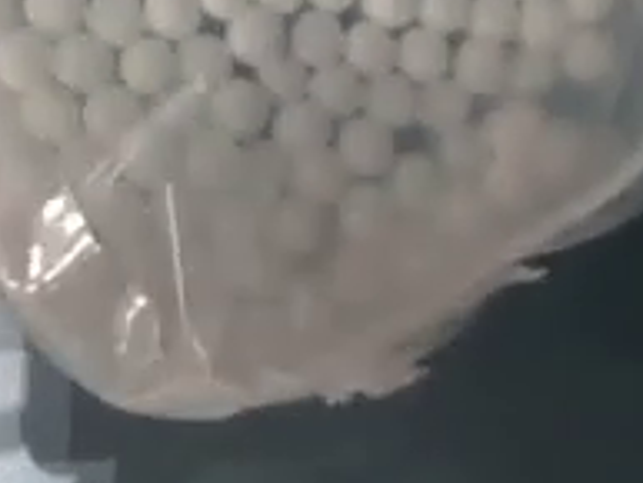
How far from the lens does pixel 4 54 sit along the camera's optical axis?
91 mm

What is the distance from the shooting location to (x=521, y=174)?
0.10m

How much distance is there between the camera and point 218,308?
9.3 cm

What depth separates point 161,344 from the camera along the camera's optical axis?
0.09 m

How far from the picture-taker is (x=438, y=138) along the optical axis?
9.6cm

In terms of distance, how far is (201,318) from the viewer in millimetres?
92

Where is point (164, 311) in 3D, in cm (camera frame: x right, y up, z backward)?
(-1.3, -0.6, -9.2)

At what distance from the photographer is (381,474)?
0.17 metres

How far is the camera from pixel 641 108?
0.10 m

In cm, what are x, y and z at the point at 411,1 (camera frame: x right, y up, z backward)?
(0.8, 2.1, -9.5)

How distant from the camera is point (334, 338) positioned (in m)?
0.10
